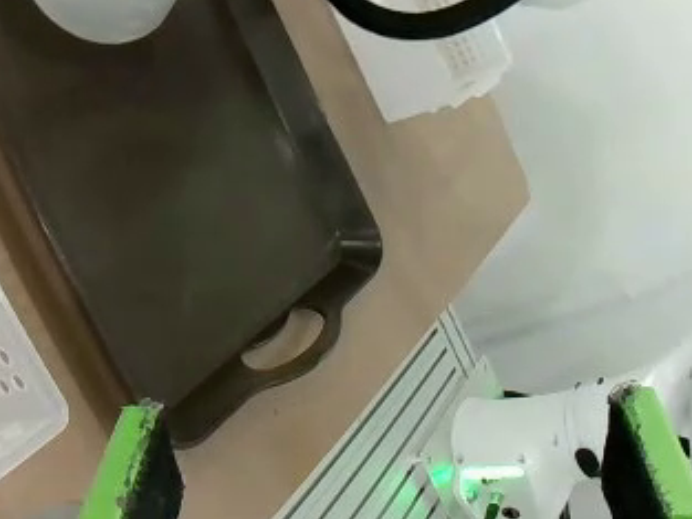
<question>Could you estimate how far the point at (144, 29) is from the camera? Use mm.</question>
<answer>455</answer>
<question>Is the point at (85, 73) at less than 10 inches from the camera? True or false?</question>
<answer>false</answer>
